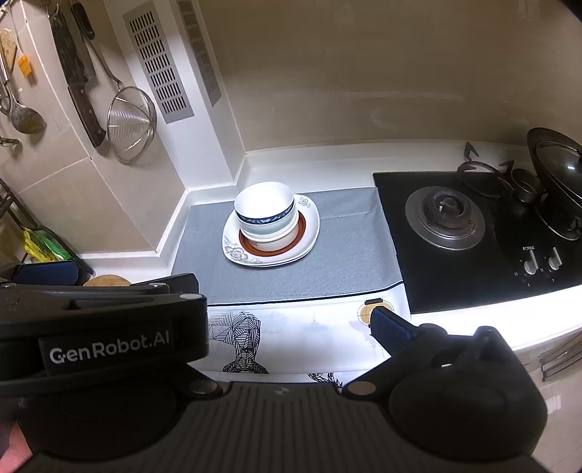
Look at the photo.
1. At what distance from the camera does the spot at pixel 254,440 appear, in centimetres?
4.1 cm.
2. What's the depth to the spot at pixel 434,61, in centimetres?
47.7 cm.
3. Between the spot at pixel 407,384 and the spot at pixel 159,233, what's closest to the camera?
The spot at pixel 407,384.
